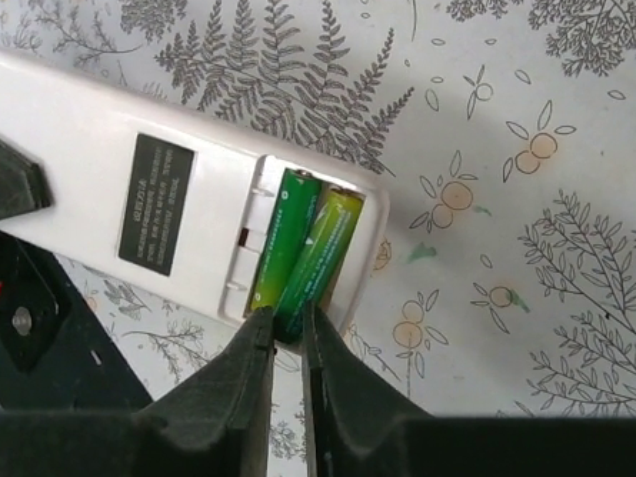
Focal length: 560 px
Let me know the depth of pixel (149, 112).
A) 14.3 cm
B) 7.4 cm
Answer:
A) 14.3 cm
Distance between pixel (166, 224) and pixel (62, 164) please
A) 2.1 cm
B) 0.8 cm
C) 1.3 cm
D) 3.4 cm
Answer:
D) 3.4 cm
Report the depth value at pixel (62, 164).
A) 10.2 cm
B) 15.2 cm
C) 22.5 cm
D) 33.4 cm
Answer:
B) 15.2 cm
